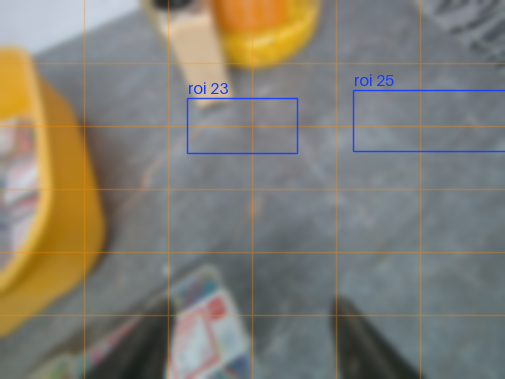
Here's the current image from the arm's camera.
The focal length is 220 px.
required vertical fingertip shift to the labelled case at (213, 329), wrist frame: down 4.6 cm
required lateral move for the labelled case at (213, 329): left
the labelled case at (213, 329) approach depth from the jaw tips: 1.9 cm
